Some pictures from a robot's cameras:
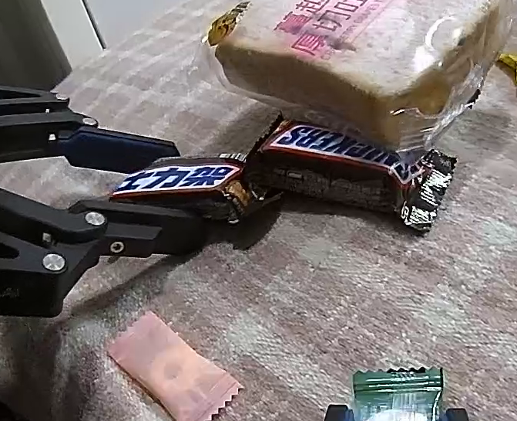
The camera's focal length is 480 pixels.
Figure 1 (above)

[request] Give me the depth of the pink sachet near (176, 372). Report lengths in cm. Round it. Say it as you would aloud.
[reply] Fourteen centimetres
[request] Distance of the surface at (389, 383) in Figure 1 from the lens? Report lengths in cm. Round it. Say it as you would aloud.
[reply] Twelve centimetres
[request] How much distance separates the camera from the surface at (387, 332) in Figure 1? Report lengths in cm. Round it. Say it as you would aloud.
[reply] Fourteen centimetres
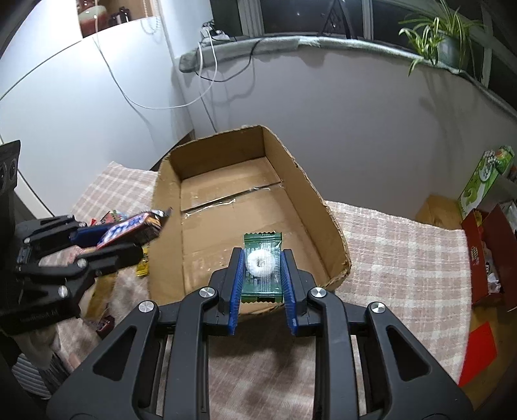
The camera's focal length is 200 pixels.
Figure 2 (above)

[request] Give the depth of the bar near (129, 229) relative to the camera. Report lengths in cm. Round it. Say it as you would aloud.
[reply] Twelve centimetres
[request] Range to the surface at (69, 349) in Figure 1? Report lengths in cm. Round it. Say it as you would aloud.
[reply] Seventeen centimetres
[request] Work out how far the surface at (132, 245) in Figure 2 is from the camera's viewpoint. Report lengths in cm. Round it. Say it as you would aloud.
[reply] Twelve centimetres
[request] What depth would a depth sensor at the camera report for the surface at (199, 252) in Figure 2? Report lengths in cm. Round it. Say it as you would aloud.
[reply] Twenty-three centimetres
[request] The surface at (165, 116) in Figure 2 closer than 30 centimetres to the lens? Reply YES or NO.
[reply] NO
